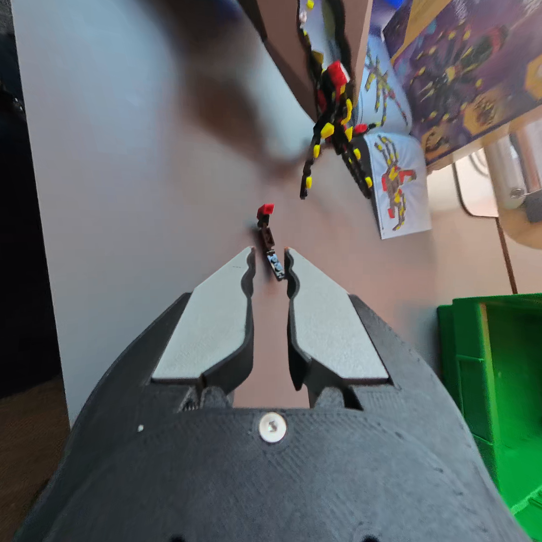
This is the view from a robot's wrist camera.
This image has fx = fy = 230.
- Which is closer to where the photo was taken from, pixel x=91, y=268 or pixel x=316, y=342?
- Pixel x=316, y=342
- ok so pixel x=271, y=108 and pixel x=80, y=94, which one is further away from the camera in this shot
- Pixel x=271, y=108
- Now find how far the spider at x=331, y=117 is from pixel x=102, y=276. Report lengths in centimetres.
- Roughly 19.1 cm
